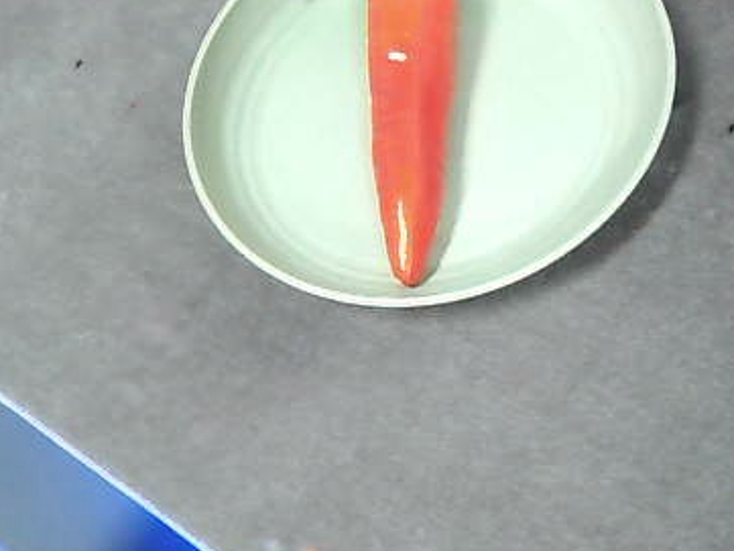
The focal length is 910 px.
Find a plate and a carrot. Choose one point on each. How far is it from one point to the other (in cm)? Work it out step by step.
Plate: pixel (547, 114), depth: about 38.0 cm
Carrot: pixel (409, 106), depth: about 36.3 cm
Gap in the image plane: about 5.9 cm
Depth gap = 38.0 - 36.3 = 1.7 cm
Straight-line distance = sqrt(gap in the image plane^2 + depth gap^2) = sqrt(5.9^2 + 1.7^2) = 6.1 cm
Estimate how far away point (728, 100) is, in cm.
36.6
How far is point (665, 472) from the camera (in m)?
0.327
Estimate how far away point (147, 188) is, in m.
0.422
